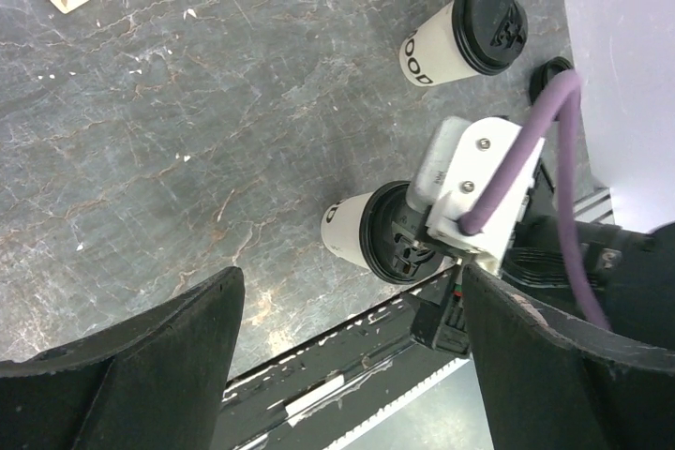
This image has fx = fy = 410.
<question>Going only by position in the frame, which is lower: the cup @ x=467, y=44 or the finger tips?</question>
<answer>the finger tips</answer>
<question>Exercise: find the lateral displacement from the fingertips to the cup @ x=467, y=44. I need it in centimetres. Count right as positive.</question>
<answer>+10.9</answer>
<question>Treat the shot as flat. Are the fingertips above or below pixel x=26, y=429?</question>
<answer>above</answer>
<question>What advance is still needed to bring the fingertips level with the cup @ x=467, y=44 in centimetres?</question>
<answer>29.3</answer>
